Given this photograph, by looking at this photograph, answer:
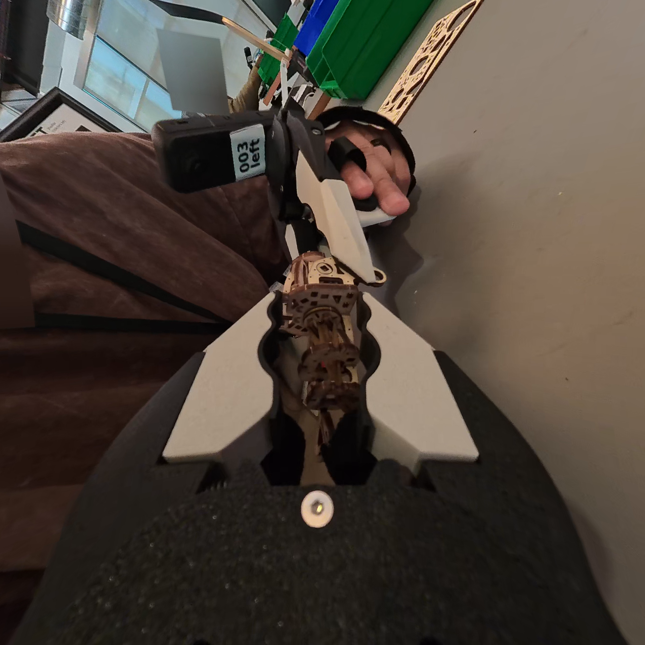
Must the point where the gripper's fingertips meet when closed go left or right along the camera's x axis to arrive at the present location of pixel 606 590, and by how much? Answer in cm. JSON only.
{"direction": "right", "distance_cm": 9.4}

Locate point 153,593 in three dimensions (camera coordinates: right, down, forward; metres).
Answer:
(-0.025, 0.040, 0.040)

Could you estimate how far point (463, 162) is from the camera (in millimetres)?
224

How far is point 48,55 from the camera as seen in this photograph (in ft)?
10.765

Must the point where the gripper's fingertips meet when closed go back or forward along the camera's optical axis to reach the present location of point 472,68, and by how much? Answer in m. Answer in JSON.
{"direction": "forward", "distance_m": 0.117}

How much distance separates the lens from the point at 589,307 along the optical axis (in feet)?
0.399

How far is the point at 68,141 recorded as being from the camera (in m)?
0.271

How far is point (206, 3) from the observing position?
3507mm

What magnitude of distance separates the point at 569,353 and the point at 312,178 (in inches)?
6.27

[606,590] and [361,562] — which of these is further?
[606,590]

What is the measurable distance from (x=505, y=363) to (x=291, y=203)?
18.3cm

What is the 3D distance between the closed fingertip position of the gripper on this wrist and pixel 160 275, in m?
0.219

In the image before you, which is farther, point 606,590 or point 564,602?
point 606,590

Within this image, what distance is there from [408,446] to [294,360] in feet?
0.859

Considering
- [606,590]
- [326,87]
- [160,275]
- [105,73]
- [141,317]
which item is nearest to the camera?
[606,590]

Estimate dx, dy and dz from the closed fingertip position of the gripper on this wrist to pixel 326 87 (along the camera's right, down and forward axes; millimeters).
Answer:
(8, -465, 400)

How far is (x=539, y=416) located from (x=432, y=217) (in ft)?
0.549

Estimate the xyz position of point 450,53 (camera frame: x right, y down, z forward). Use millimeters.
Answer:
(149, -311, 314)

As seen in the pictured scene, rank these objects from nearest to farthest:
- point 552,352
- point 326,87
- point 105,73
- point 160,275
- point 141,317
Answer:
point 552,352 → point 141,317 → point 160,275 → point 326,87 → point 105,73

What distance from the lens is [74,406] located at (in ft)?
0.693

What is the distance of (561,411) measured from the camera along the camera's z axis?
4.52 inches

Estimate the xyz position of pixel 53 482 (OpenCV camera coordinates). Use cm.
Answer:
(-19.1, 11.4, 19.2)

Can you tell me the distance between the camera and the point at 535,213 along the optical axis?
0.519ft

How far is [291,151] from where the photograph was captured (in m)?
0.191

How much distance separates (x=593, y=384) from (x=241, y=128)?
255 mm

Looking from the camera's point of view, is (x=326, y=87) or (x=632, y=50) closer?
(x=632, y=50)

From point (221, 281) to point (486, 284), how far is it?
28.2 cm
